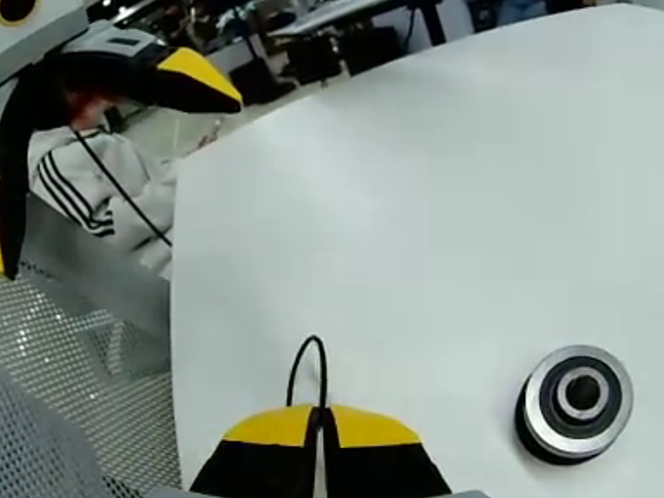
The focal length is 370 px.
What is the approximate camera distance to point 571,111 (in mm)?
259

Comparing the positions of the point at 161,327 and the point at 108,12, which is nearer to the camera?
the point at 161,327

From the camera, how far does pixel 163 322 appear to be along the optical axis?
243mm

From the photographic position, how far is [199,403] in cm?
16.7

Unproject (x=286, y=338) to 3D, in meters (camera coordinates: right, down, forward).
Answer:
(-0.023, 0.046, 0.185)

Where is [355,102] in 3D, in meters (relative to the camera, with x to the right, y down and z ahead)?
(0.029, -0.178, 0.422)

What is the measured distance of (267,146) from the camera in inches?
15.88

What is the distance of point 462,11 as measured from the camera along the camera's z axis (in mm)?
1529

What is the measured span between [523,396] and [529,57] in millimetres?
456

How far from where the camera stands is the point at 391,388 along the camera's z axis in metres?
0.145

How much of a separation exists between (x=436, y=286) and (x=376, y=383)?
59 millimetres

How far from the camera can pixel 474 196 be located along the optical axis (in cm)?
22.0

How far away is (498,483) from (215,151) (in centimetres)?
46.5

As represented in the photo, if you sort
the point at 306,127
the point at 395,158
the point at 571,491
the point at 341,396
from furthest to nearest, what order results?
the point at 306,127
the point at 395,158
the point at 341,396
the point at 571,491

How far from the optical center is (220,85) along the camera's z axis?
0.464 feet

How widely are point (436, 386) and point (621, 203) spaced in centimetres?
15.7

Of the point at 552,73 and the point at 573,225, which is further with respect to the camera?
the point at 552,73
